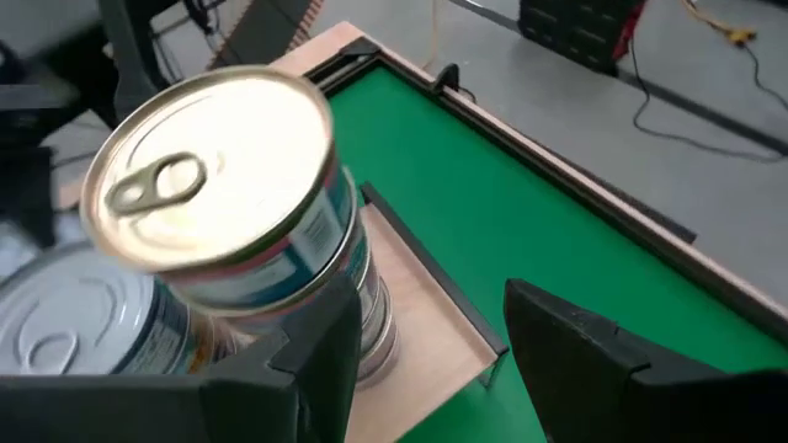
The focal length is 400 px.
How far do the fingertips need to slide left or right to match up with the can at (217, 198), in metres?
left 0.070

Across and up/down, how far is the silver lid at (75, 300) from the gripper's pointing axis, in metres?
left 0.160, then down 0.041

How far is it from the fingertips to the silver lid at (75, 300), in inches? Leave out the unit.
6.9

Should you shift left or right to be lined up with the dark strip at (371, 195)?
left

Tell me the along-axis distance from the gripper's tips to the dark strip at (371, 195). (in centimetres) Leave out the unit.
28.2

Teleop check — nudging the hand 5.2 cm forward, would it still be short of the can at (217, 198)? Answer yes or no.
No

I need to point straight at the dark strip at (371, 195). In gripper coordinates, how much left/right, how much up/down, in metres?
left 0.040, then down 0.056

